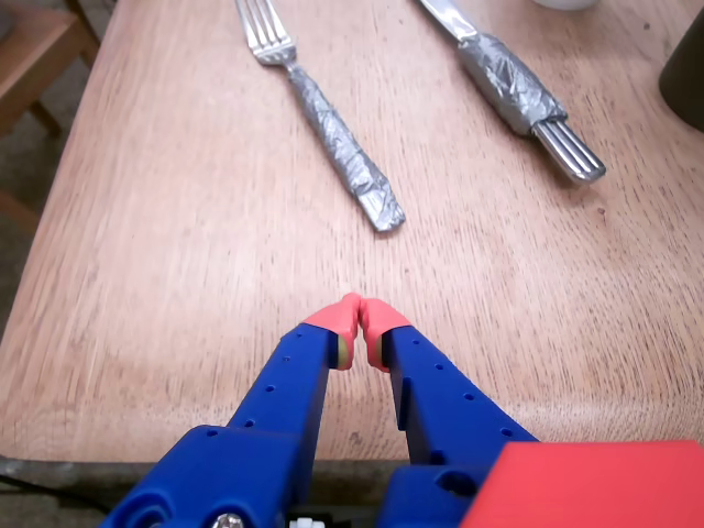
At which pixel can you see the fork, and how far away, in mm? (x=326, y=116), 238 mm
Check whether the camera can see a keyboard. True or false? false
